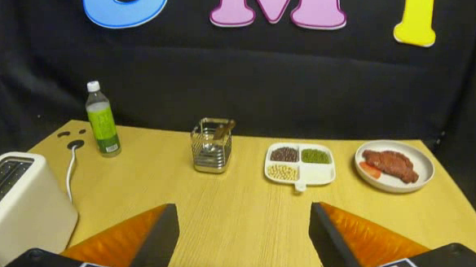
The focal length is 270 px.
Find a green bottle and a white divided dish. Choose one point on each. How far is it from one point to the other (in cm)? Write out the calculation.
Green bottle: at (99, 114), depth ≈ 57.4 cm
White divided dish: at (317, 173), depth ≈ 53.4 cm
Gap in the image plane ≈ 52.2 cm
Depth gap = 57.4 - 53.4 = 4.0 cm
Straight-line distance = √(gap in the image plane² + depth gap²) = √(52.2² + 4.0²) = 52.4 cm
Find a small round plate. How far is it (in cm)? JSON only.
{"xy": [386, 181], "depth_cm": 49.0}
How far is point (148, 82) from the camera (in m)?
0.737
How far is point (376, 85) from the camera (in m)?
0.687
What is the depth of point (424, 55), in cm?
64.1
